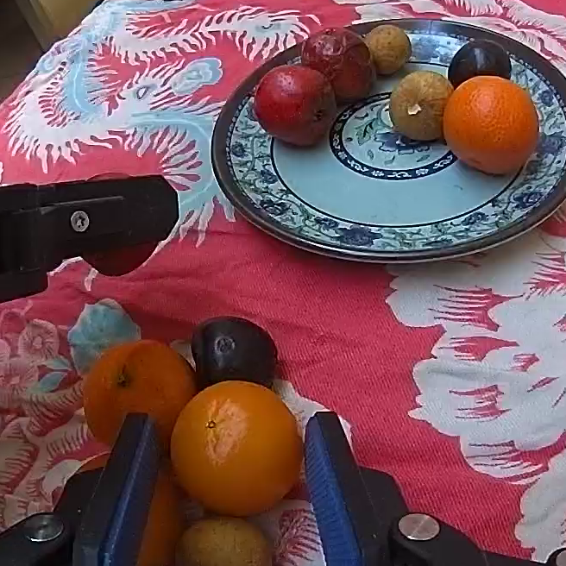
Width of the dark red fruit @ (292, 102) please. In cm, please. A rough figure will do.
3 cm.
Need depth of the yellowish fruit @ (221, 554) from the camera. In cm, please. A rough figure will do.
11 cm.
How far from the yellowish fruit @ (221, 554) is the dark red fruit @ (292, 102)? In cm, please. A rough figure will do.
15 cm.
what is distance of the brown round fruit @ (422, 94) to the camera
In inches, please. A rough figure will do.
7 in.
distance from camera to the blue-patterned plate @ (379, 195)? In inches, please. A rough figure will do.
7 in.
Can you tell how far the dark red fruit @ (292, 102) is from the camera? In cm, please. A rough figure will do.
19 cm.
